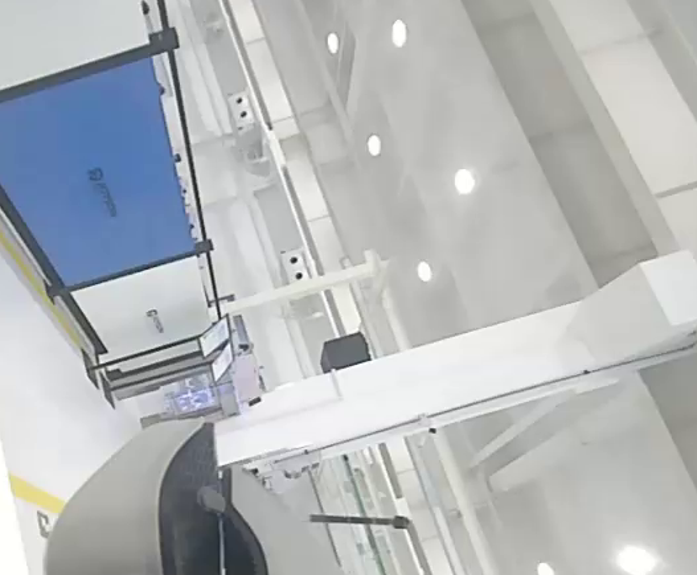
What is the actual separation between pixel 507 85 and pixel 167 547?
4.397m

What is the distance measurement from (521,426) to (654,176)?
1.778 meters

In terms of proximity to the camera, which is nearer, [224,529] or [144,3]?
[224,529]

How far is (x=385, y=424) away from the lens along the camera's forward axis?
306.2cm

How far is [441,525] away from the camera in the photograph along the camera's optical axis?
16.122ft

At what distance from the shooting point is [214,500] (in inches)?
4.37

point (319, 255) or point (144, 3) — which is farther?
point (319, 255)

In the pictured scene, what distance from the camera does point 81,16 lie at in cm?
237.7

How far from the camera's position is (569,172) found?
12.694ft

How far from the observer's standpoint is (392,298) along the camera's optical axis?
517.9cm

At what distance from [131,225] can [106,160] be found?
435 millimetres

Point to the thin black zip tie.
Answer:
(210, 500)

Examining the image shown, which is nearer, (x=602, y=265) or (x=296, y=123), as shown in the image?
(x=602, y=265)

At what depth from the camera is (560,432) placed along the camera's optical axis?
160.94 inches

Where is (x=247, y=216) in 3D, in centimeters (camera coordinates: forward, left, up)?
(529.7, 83.8, 57.8)

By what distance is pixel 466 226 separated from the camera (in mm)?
4531

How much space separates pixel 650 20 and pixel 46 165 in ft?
9.187

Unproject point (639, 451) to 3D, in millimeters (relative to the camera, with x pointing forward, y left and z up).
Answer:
(3537, -1556, -900)
